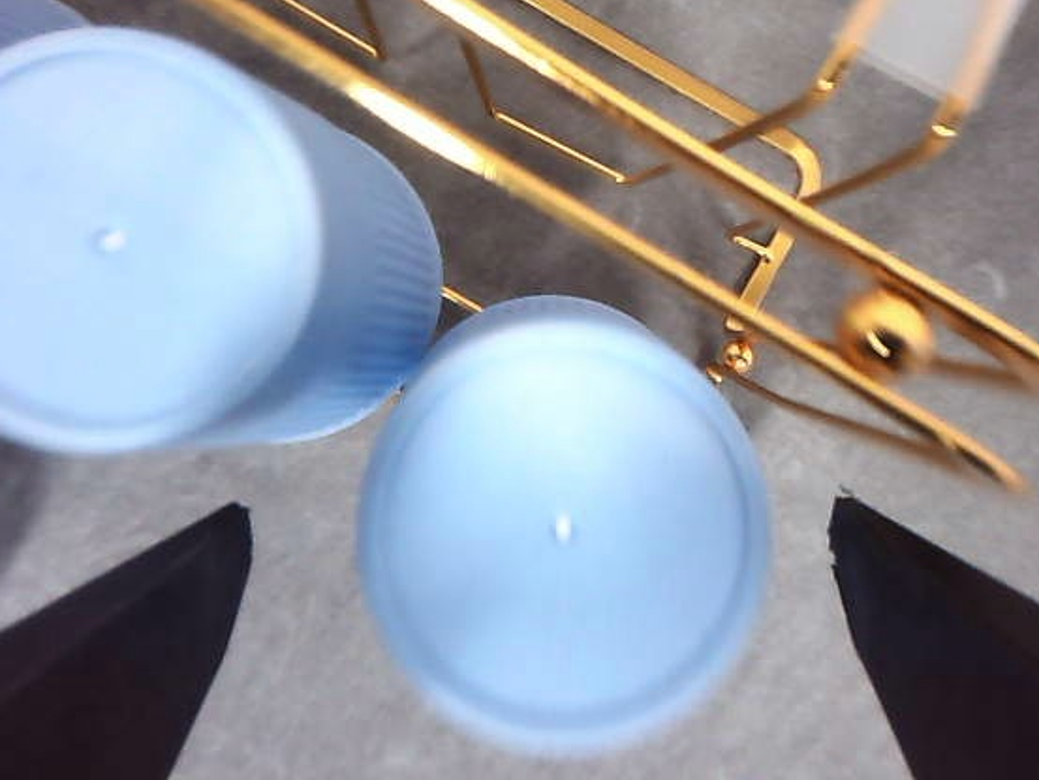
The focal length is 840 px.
[request] Quick one: is the placed cup seen at [566, 506] under 7 centimetres wide? Answer yes or no.
[reply] Yes.
[request] Let me know the depth of the placed cup seen at [566, 506]. Measure in centimetres. Roughly is fine. Don't use digits.
[reply] Eleven centimetres.
